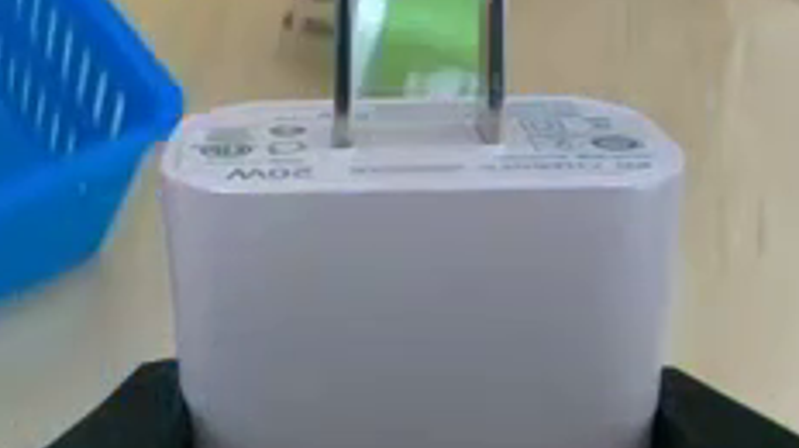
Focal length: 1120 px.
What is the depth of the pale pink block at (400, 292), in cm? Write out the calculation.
True size ≈ 3.9 cm
Endpoints: (173, 292), (669, 292)
Size in the image = 669 - 173 = 496 px
Distance from the camera = focal length · true size / size in the image = 1120 · 3.9 / 496 = 8.8 cm
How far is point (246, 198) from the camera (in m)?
0.083
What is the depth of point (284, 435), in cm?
9.0
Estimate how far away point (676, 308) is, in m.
0.273
